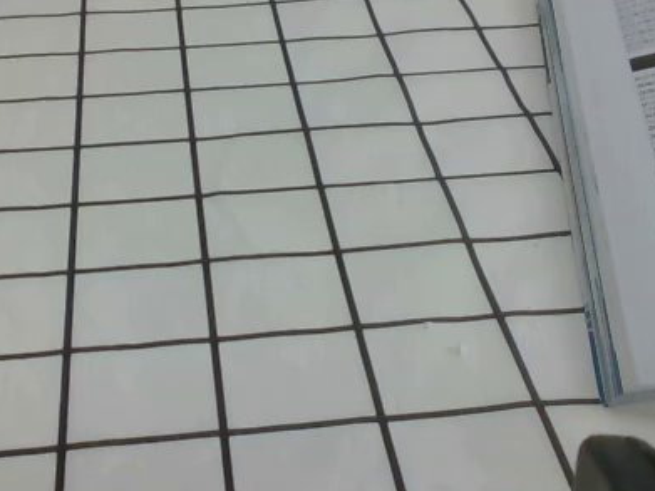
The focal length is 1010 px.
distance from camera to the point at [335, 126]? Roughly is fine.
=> 45 cm.
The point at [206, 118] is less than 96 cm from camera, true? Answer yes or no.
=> Yes.
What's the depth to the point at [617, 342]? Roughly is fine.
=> 35 cm.
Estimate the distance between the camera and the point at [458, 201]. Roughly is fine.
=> 41 cm.
